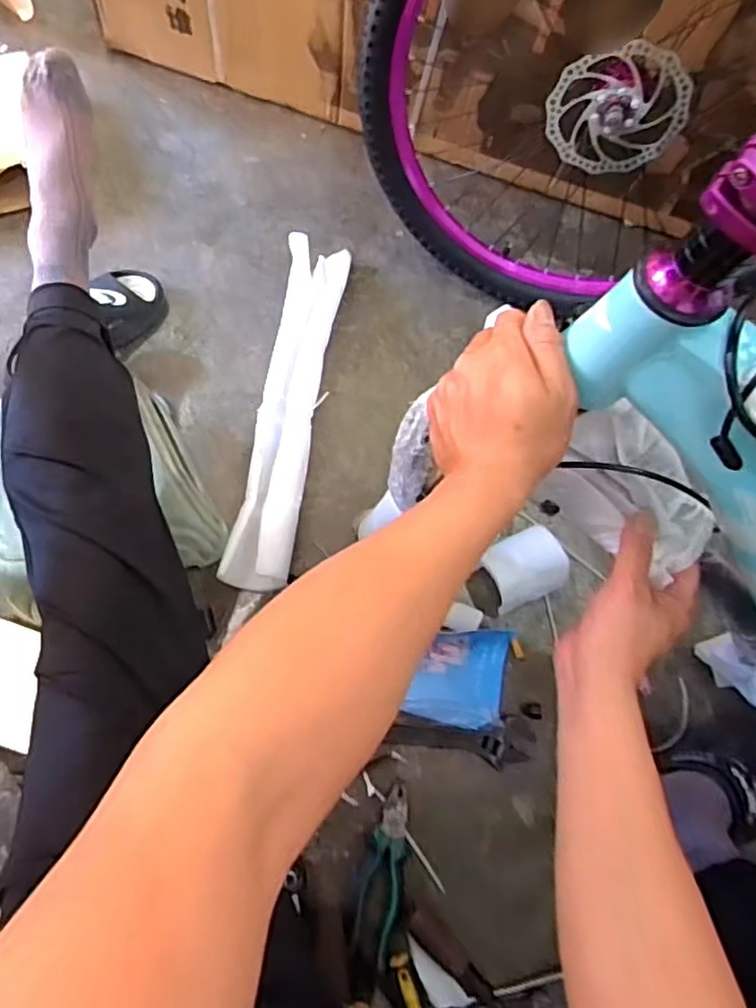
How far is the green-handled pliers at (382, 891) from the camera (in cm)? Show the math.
Edge pixels: (392, 786), (368, 1000)
Physical size parallel to the image plane ≈ 24.6 cm
Apparent size = sqrt((392 - 368)^2 + (1000 - 786)^2) = 215 px
Focal length ≈ 640 px
Distance from the camera = focal length * physical size / apparent size = 640 * 24.6 / 215 = 73.2 cm
